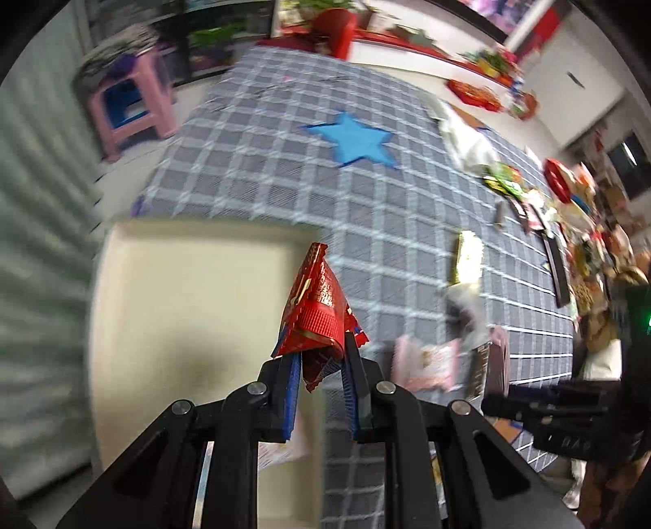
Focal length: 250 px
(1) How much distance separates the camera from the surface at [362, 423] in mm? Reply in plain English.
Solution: 64mm or so.
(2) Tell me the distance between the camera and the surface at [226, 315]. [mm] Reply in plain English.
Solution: Maybe 190mm.
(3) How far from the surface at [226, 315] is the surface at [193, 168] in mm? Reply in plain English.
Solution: About 158mm apart.
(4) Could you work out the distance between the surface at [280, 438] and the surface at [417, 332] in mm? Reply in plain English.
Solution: Estimated: 192mm.
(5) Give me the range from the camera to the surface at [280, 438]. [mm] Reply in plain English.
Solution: 63mm, roughly.
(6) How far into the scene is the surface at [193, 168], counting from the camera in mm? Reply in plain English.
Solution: I'd say 220mm.
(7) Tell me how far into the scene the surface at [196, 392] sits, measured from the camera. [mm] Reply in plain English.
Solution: About 167mm.
